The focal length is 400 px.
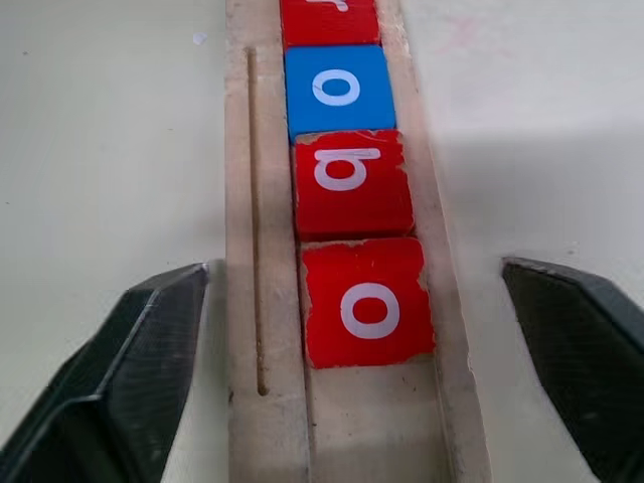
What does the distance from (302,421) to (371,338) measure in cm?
2.5

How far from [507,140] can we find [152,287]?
4.23 inches

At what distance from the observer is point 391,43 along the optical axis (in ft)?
0.411

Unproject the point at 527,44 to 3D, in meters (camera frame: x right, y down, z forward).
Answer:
(0.071, -0.067, 0.134)

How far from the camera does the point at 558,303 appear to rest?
0.076 m

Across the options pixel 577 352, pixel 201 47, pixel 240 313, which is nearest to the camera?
pixel 577 352

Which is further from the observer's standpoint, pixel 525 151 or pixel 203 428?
pixel 525 151

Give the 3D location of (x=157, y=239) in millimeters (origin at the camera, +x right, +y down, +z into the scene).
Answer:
(-43, 0, 107)

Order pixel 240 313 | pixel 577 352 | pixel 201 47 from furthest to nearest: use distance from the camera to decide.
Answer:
pixel 201 47 > pixel 240 313 > pixel 577 352

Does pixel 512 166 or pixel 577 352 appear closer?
pixel 577 352

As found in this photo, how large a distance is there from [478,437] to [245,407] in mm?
53

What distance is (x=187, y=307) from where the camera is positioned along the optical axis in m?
0.081

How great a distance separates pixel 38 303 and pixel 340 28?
116 millimetres

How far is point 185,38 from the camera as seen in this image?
0.127m

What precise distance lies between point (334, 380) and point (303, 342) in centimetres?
1.1

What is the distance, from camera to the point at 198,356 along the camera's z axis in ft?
0.319

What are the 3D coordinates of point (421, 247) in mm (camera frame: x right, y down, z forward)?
(26, 2, 102)

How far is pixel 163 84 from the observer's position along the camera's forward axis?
12.2 centimetres

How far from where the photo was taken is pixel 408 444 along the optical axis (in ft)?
0.292

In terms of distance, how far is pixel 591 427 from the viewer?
0.069 metres

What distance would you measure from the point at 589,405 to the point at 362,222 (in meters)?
0.058

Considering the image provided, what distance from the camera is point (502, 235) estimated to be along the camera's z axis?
10.8cm

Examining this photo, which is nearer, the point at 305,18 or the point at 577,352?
the point at 577,352
